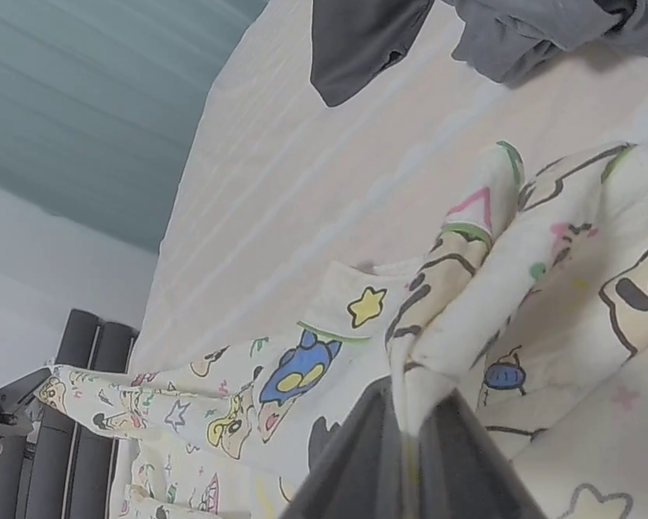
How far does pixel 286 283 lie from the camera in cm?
29.8

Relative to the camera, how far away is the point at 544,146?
0.467 feet

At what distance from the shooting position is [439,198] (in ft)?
0.620

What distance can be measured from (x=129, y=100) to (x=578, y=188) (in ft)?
6.198

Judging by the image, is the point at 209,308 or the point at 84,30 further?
the point at 84,30

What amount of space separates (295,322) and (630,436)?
20.6 cm

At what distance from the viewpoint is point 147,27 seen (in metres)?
1.338

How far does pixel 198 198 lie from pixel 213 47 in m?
1.033

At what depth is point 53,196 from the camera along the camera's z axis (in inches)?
77.53

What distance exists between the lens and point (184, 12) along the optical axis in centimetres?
129.7

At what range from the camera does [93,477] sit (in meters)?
1.626

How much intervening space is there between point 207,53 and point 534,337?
1649 millimetres

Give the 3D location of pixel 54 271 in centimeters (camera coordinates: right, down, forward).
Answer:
(-139.2, 11.4, 195.3)

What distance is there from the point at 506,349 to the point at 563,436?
0.033 metres

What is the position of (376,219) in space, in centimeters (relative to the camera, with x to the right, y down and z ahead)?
(3.0, -2.2, 22.9)

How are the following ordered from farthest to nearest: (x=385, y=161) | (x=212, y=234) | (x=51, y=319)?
1. (x=51, y=319)
2. (x=212, y=234)
3. (x=385, y=161)

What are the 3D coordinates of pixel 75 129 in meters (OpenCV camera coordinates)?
(-1.173, -0.539, 1.692)

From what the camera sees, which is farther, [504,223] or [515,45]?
[515,45]

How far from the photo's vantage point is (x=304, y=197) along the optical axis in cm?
32.1

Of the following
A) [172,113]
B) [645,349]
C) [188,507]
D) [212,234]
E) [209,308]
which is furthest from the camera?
[172,113]

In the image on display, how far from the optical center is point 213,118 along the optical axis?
35.93 inches

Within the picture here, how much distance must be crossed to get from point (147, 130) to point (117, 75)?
0.298 metres

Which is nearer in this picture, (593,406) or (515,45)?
(593,406)
